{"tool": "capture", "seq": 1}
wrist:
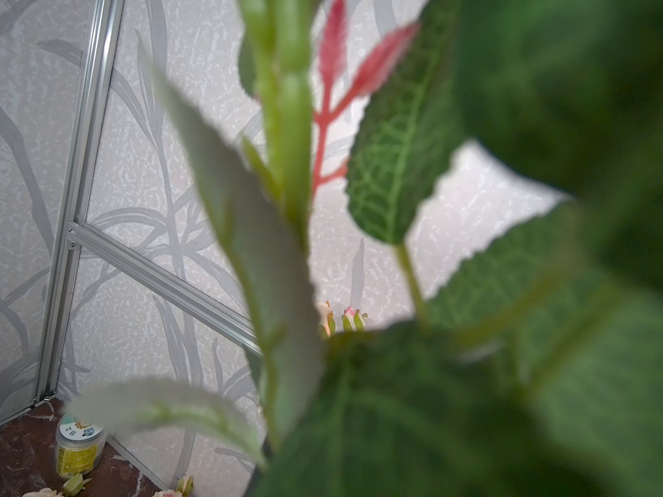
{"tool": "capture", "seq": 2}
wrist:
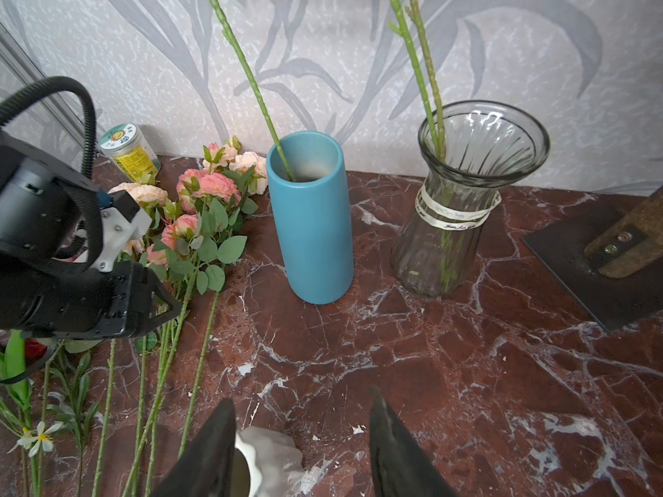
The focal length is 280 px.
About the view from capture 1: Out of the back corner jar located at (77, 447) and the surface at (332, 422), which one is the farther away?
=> The back corner jar located at (77, 447) sits farther back.
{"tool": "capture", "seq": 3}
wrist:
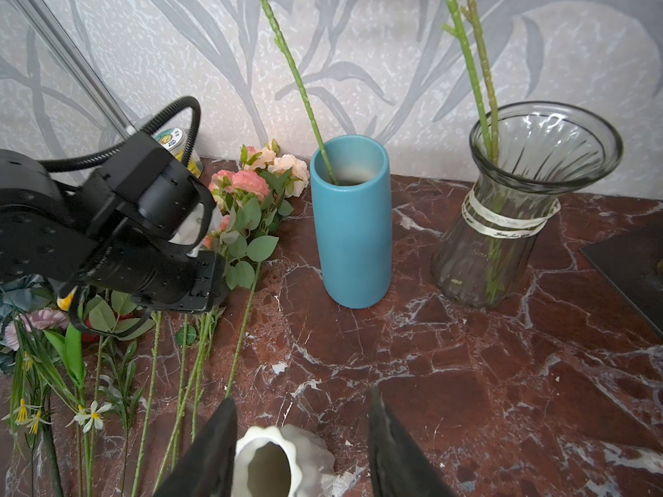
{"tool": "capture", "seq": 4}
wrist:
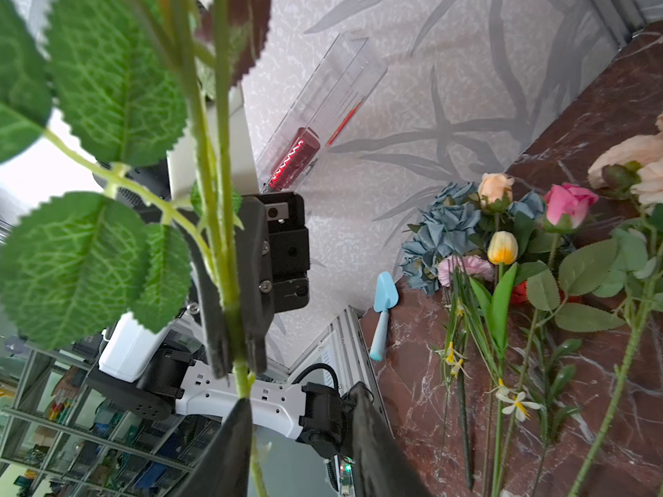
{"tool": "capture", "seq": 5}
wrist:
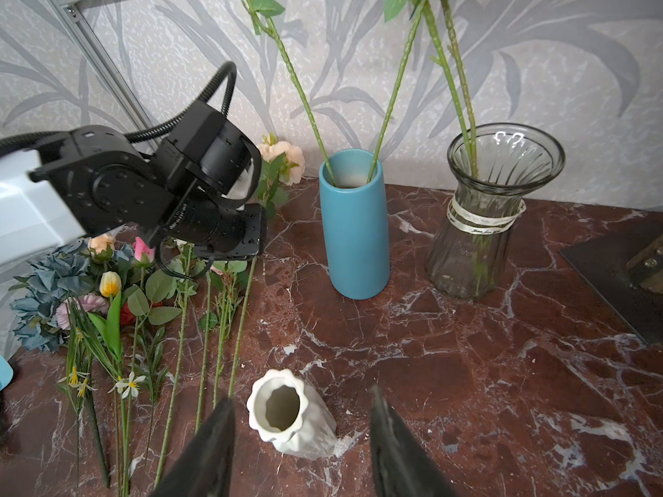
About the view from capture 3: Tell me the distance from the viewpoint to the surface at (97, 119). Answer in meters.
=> About 0.619 metres.
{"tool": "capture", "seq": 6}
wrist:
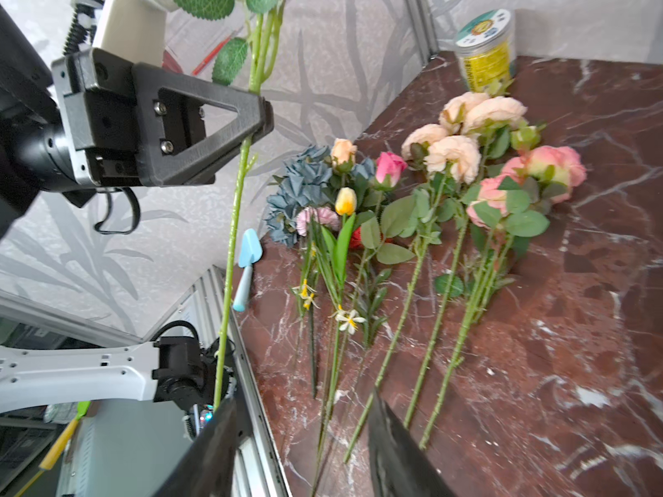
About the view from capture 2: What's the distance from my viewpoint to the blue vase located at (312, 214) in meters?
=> I'd estimate 0.258 metres.
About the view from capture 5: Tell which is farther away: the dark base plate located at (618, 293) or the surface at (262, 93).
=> That would be the surface at (262, 93).
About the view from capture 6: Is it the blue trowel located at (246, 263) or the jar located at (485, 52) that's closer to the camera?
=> The jar, by the look of it.
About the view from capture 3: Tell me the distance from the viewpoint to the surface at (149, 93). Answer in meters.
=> I'd say 0.582 metres.
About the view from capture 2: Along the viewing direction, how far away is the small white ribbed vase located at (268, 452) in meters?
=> 0.191 metres, roughly.
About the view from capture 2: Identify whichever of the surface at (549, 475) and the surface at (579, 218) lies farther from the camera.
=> The surface at (579, 218) is more distant.
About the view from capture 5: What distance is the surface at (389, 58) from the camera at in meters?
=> Approximately 0.465 metres.
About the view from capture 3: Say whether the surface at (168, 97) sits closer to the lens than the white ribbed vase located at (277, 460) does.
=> Nope
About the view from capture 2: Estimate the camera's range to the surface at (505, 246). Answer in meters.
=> Somewhere near 0.451 metres.
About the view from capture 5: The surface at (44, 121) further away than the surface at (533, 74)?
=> Yep
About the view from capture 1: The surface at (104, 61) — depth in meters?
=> Roughly 0.474 metres from the viewpoint.
